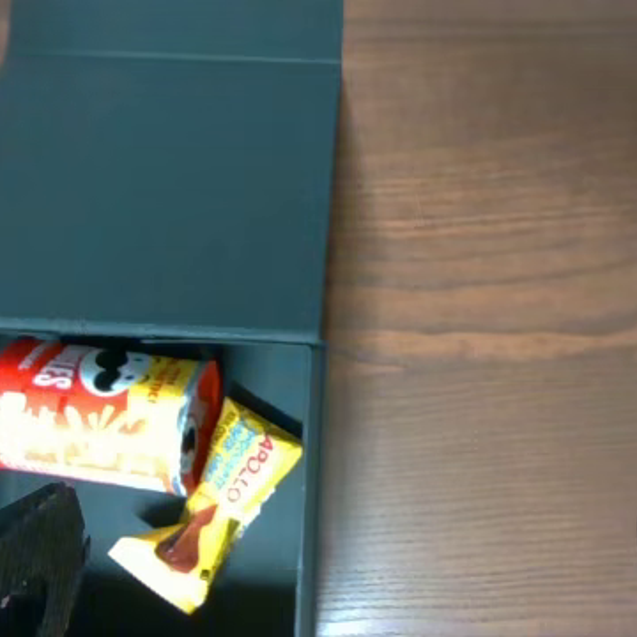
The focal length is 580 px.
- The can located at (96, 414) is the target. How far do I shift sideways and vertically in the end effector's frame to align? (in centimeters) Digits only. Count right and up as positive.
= -12.0, -8.1
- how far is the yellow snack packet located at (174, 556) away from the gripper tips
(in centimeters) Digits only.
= 24.4
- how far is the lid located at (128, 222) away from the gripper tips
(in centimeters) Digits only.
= 23.3
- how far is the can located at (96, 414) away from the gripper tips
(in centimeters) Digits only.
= 20.8
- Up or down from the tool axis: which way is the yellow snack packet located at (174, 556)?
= down
